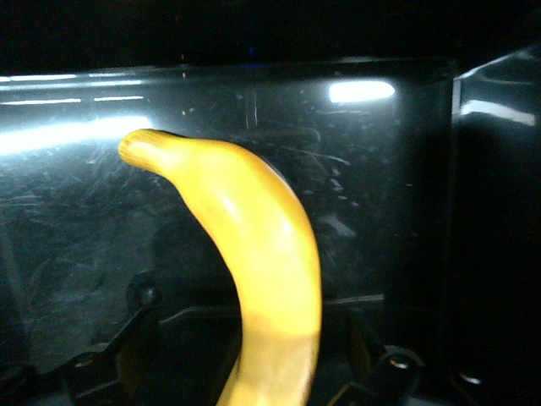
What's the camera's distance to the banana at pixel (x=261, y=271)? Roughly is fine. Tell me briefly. Somewhere near 124 mm.
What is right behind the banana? A dark, shiny, scratched panel.
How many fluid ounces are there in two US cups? Two US cups hold 16 US fluid ounces.
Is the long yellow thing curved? Yes, it is curved.
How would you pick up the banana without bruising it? Grip it gently around the middle.
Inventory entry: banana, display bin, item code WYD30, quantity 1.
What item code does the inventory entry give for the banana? The item code for the banana is WYD30.
